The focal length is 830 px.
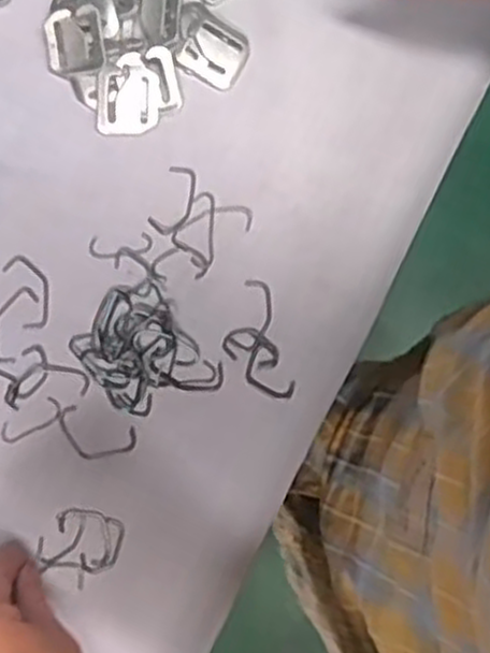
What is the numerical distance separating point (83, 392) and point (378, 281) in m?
0.172

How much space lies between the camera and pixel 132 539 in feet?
1.453

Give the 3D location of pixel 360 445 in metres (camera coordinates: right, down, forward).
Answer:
(0.062, 0.063, 0.476)

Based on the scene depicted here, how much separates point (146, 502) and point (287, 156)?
0.204 meters

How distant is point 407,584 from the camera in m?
0.399

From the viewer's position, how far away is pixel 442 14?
0.479 metres

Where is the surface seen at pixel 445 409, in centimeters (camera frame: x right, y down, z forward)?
(8.8, 3.5, 38.8)

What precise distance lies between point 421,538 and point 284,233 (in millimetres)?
171

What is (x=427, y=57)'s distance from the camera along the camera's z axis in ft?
1.585

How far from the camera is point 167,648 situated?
1.423ft

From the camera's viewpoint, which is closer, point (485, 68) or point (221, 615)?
point (221, 615)

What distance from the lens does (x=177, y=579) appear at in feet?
1.448

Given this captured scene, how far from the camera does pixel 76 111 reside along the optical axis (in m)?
0.464

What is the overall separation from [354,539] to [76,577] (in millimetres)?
142

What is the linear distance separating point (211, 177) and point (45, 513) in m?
0.202

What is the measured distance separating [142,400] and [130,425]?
15mm

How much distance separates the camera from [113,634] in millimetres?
433

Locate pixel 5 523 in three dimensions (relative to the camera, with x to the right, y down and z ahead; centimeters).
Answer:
(-12.4, 10.1, 43.6)

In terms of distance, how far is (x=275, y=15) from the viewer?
1.564 ft
